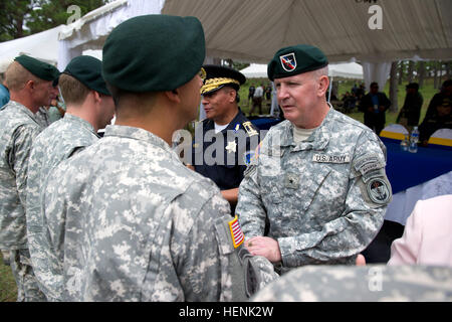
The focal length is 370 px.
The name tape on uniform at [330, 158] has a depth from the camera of 1.2m.
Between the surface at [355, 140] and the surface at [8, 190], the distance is 1.5m.
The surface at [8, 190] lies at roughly 1.6m from the camera.
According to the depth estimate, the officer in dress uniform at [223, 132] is 1.8m from the camera.
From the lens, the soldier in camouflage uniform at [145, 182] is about 0.8m away.
